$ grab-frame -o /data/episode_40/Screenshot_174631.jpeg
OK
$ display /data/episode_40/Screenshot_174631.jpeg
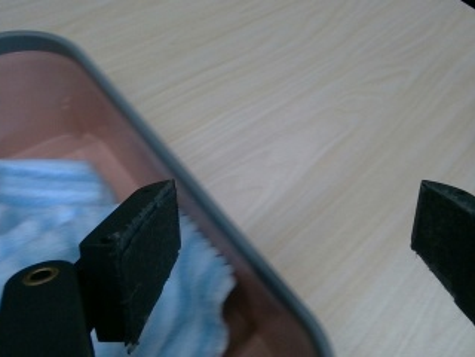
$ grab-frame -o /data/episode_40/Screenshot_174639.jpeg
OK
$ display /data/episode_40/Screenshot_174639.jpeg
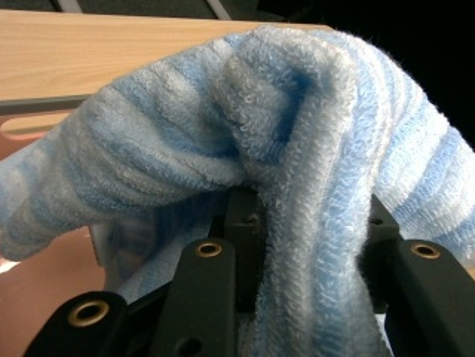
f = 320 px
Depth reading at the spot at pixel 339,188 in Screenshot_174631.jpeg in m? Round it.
Depth: 0.28 m.
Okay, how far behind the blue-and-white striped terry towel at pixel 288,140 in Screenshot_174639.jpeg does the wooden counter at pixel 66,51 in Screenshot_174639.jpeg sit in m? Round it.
0.31 m more distance.
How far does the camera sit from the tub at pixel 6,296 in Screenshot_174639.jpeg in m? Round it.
I'd estimate 0.26 m.
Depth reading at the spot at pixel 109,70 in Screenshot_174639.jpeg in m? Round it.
The camera is 0.41 m from the spot at pixel 109,70 in Screenshot_174639.jpeg.
